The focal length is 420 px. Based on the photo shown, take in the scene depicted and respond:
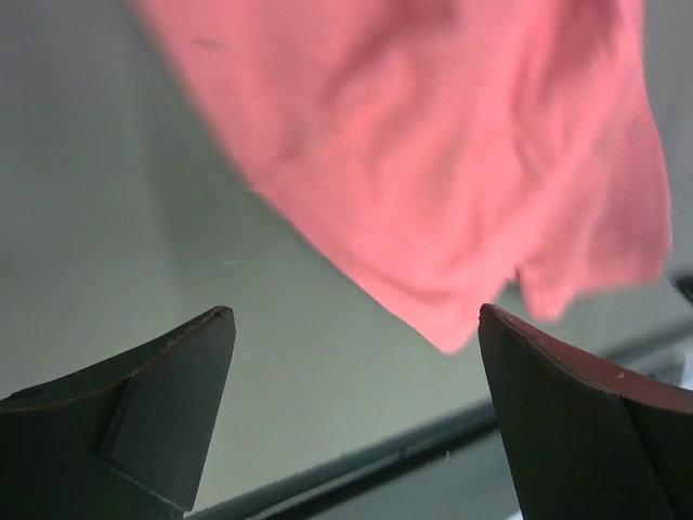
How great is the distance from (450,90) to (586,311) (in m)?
0.266

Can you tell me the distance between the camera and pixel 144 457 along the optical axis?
87mm

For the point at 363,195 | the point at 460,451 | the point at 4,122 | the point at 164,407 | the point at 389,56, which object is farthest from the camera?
the point at 460,451

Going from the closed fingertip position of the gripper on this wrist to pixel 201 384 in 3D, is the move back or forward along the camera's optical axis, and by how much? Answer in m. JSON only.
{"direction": "back", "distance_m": 0.030}

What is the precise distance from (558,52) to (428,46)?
0.299 feet

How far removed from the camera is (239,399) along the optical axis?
224mm

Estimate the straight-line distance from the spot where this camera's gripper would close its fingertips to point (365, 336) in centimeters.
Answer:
10.9

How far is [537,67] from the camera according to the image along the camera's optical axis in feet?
0.775

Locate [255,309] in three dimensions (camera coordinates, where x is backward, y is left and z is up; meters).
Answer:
(-0.212, 0.049, -0.024)

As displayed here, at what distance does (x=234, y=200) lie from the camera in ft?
0.625

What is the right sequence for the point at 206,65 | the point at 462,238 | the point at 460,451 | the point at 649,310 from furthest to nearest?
the point at 649,310 > the point at 460,451 > the point at 462,238 > the point at 206,65

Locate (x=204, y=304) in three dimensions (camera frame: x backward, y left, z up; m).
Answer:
(-0.198, 0.070, -0.021)

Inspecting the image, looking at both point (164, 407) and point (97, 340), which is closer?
point (164, 407)

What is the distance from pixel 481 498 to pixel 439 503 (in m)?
0.056

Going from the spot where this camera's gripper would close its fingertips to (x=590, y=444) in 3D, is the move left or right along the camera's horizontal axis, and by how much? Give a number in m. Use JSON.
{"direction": "right", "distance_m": 0.043}

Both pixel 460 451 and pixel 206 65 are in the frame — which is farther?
pixel 460 451

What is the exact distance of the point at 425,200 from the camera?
0.765 feet

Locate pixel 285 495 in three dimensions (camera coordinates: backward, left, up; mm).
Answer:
(-263, 42, -147)

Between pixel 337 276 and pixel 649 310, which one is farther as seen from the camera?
pixel 649 310

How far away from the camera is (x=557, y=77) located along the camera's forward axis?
0.244 metres

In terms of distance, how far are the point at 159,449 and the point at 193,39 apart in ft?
0.482

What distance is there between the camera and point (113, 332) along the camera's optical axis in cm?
18.1

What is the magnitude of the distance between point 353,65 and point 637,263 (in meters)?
0.266

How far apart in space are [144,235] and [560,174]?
0.243 meters

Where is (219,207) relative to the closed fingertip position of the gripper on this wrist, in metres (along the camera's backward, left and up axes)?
(-0.039, 0.060, 0.043)

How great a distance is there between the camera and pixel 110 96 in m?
0.156

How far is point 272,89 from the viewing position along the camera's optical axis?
0.183 metres
